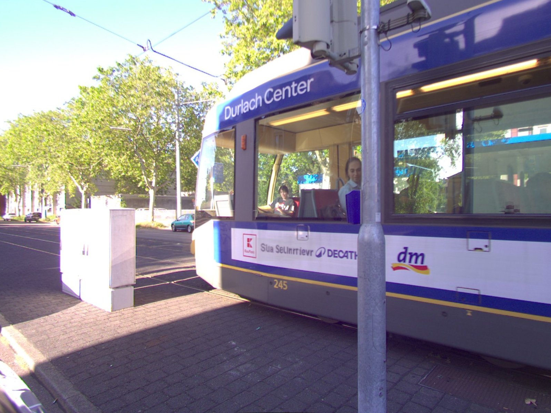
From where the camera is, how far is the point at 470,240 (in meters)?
2.63

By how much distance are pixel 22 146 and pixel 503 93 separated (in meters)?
59.1

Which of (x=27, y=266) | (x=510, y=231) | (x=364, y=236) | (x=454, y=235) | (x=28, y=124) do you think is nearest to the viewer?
(x=510, y=231)

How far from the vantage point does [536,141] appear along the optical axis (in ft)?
7.90

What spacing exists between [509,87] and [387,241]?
147 centimetres

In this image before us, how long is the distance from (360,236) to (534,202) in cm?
137

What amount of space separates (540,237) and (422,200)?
10.00ft

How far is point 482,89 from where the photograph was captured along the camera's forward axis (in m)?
2.54

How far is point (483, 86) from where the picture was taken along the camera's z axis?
264cm

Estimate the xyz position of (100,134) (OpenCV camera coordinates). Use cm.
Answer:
(-1406, -566, 2772)

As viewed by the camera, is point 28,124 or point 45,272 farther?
point 28,124

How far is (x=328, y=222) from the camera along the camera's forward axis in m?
3.49

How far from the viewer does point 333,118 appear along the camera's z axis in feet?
11.0

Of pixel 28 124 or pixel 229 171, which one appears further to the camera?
pixel 28 124

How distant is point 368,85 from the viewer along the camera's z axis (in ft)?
6.30

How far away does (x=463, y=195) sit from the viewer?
2701mm

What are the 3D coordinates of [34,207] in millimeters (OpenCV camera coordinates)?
(-52431, 160, 75300)

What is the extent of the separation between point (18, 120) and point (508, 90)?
6308cm

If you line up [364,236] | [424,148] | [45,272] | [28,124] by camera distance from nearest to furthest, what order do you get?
[364,236] < [424,148] < [45,272] < [28,124]

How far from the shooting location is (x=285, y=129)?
6721 mm

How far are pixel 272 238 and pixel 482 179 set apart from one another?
2.21 meters

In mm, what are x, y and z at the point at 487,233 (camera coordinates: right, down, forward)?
(1593, 194, 2557)

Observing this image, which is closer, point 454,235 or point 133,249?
point 454,235
